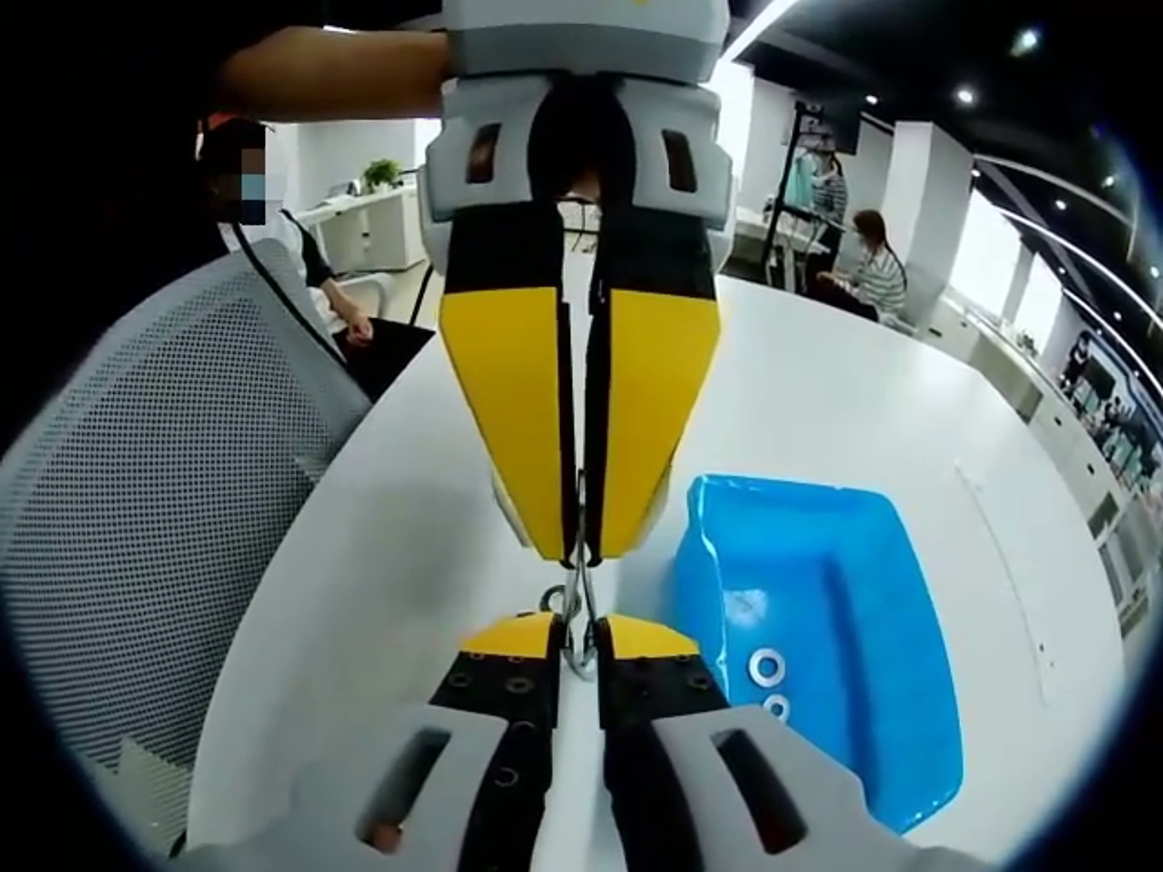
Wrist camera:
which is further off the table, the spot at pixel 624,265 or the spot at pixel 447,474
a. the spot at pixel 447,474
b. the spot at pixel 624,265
b
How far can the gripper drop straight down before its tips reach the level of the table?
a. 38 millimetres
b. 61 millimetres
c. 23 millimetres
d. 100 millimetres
a
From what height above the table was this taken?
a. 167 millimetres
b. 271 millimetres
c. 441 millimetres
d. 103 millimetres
a
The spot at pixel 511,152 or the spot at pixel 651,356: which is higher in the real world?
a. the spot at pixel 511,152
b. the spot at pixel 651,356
a
